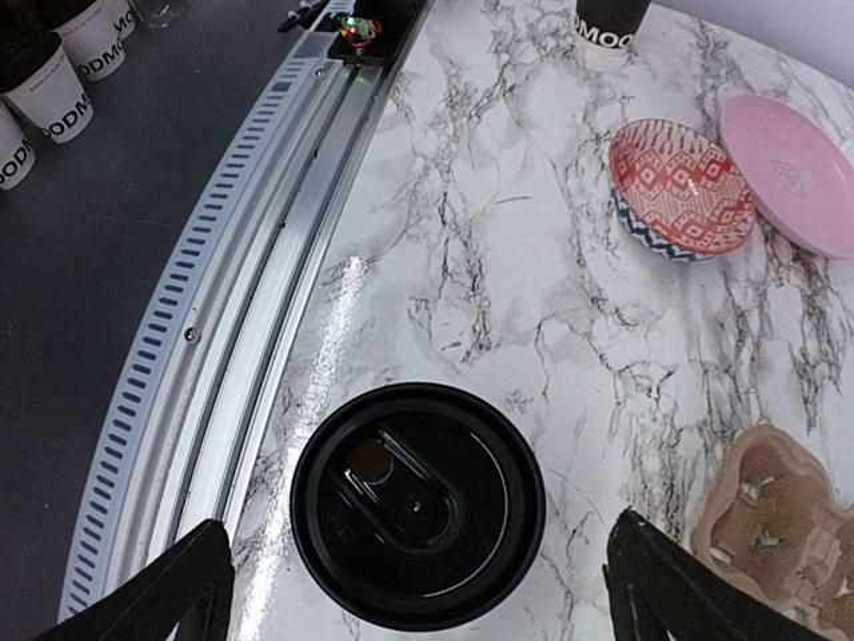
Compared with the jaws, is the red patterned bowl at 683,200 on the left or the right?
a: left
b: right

b

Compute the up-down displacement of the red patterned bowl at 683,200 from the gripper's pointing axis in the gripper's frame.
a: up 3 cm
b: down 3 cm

a

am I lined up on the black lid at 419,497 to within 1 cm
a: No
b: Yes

a

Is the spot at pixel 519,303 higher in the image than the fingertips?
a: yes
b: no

a

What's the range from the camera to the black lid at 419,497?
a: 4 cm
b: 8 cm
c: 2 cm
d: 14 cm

d

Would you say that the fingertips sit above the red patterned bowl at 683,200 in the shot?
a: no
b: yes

a

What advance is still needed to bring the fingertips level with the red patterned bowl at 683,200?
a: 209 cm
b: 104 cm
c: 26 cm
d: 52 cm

c

